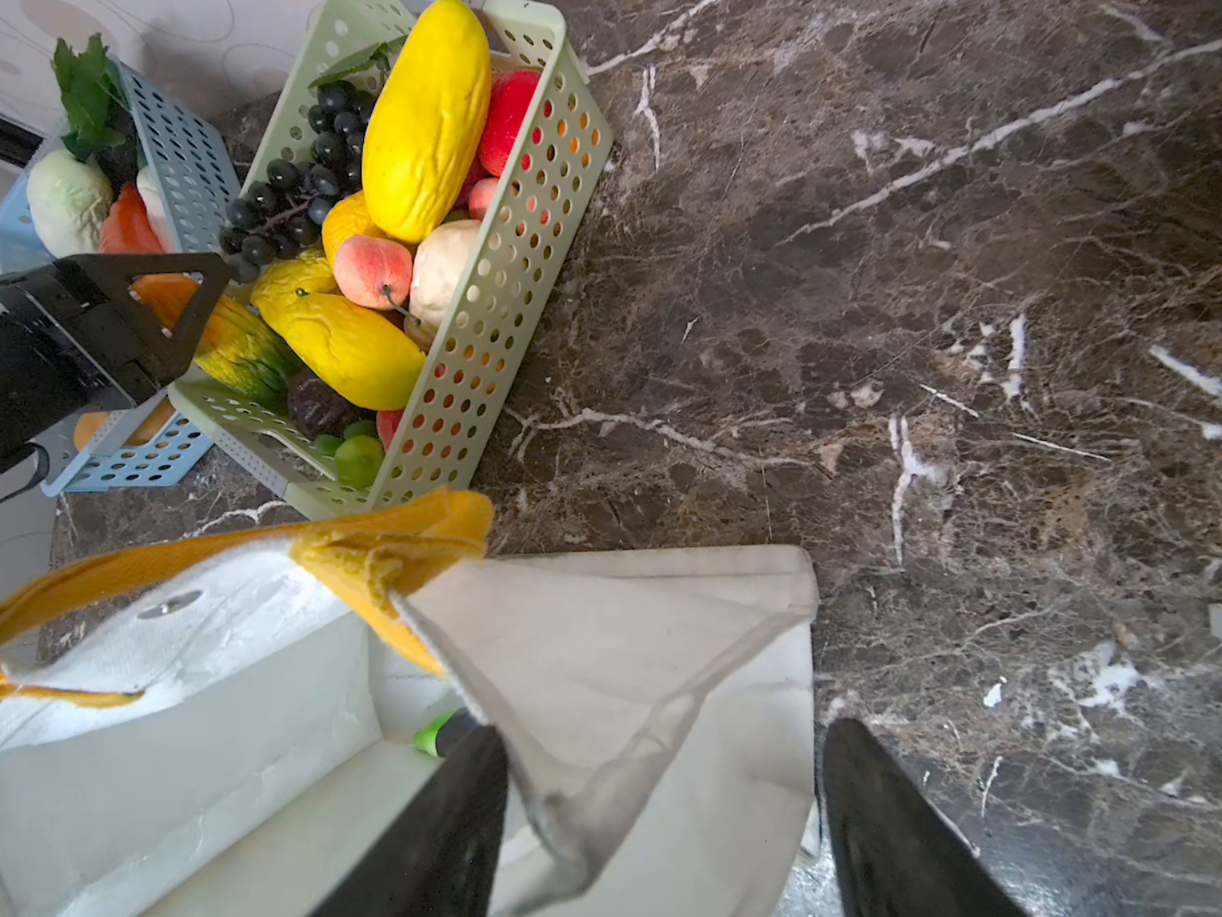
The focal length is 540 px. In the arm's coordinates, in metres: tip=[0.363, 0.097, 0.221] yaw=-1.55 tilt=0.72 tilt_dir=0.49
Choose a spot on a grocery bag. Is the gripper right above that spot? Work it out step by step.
Grocery bag: pixel (94, 770)
Spot straight below the gripper: (799, 612)
Offset right in the picture ≈ -0.264 m
Offset up in the picture ≈ -0.051 m
Picture right, in the arm's axes = (cos(yaw), sin(yaw)) = (cos(-1.55), sin(-1.55)) = (0.021, -1.000)
Picture up, in the arm's axes = (-sin(yaw), cos(yaw)) = (1.000, 0.021)
Move = offset right × picture right + offset up × picture up = -0.264 × (0.021, -1.000) + (-0.051) × (1.000, 0.021) = (-0.057, 0.263) m
Goal = tip + move = (0.363, 0.097) + (-0.057, 0.263) = (0.306, 0.360) m
Length of the move = √((-0.057)² + 0.263²) = 0.269 m
Lined up (within 0.02 m)? 0.269 ≥ 0.02, so no
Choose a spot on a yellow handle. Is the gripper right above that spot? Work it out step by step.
Yellow handle: pixel (377, 554)
Spot straight below the gripper: (799, 612)
Offset right in the picture ≈ -0.074 m
Offset up in the picture ≈ 0.032 m
Picture right, in the arm's axes = (cos(yaw), sin(yaw)) = (cos(-1.55), sin(-1.55)) = (0.021, -1.000)
Picture up, in the arm's axes = (-sin(yaw), cos(yaw)) = (1.000, 0.021)
Move = offset right × picture right + offset up × picture up = -0.074 × (0.021, -1.000) + 0.032 × (1.000, 0.021) = (0.030, 0.075) m
Goal = tip + move = (0.363, 0.097) + (0.030, 0.075) = (0.393, 0.172) m
Length of the move = √(0.030² + 0.075²) = 0.081 m
Lined up (within 0.02 m)? 0.081 ≥ 0.02, so no
